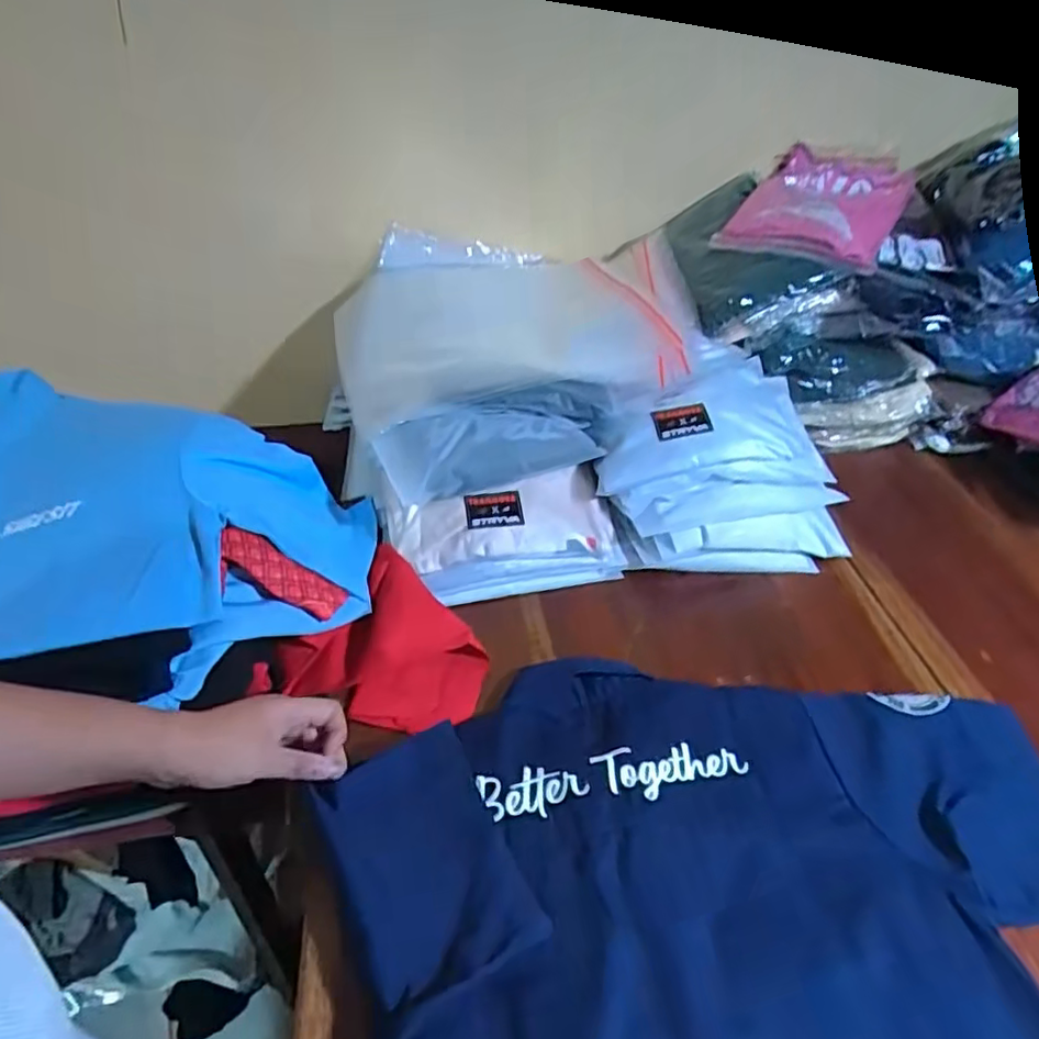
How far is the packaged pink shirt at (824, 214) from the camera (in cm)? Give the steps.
Edge pixels: (711, 243), (913, 176)
Physical size: about 27.9 cm
Apparent size = sqrt((913 - 711)^2 + (243 - 176)^2) = 213 px
Focal length: about 680 px
Distance from the camera = focal length * physical size / apparent size = 680 * 27.9 / 213 = 89.1 cm
